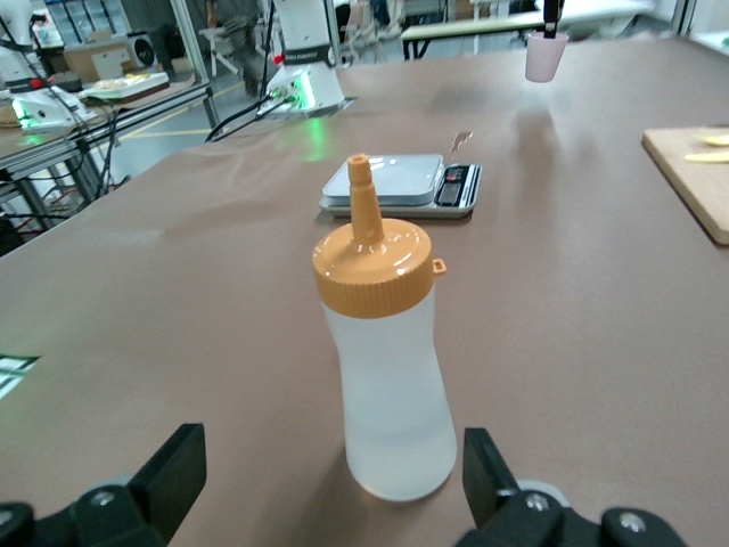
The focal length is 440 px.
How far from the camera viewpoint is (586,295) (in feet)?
1.282

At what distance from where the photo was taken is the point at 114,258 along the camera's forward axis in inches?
22.47

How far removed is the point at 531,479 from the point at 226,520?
0.182 meters

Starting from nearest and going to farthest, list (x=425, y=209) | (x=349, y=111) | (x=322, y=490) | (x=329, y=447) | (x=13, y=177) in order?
(x=322, y=490) → (x=329, y=447) → (x=425, y=209) → (x=349, y=111) → (x=13, y=177)

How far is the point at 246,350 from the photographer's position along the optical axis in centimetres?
38.6

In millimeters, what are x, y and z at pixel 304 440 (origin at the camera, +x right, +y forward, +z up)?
(-43, 300, -113)

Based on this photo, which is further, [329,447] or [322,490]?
[329,447]

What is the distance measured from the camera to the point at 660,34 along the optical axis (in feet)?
4.824

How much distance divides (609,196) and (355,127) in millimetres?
572

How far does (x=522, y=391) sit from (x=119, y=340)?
0.366 meters

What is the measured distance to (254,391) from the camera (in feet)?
1.130

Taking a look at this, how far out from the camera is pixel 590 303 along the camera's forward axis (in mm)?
381

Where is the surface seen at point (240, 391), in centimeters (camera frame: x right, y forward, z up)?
(-10.0, 34.6, -9.1)

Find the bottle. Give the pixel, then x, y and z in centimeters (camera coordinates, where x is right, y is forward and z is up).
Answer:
(387, 365), at (0.9, 20.1, -4.1)

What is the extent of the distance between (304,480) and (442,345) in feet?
0.490

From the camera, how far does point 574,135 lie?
0.745 meters

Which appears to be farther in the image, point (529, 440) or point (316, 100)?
point (316, 100)

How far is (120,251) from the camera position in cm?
58.5
